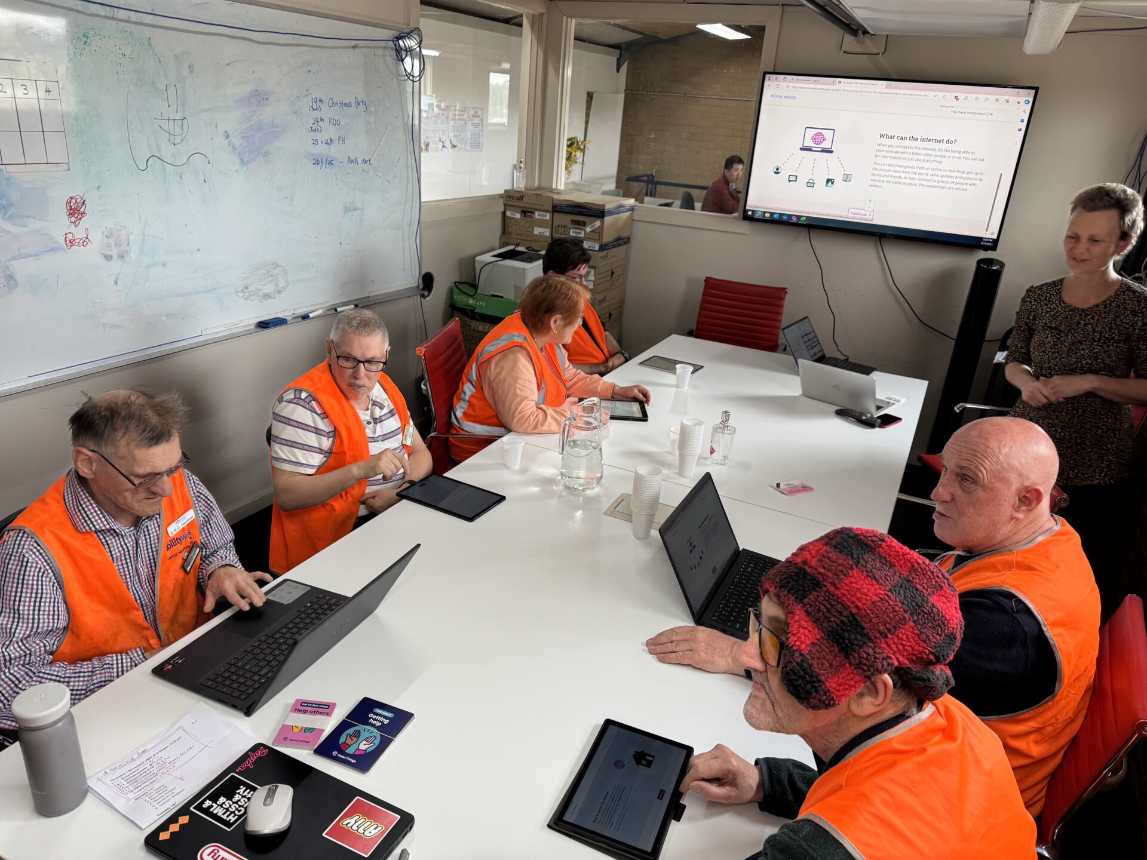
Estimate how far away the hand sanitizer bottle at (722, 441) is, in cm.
273.2
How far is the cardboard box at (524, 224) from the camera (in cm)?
508.6
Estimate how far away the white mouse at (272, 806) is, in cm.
115.0
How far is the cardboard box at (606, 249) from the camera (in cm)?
510.9
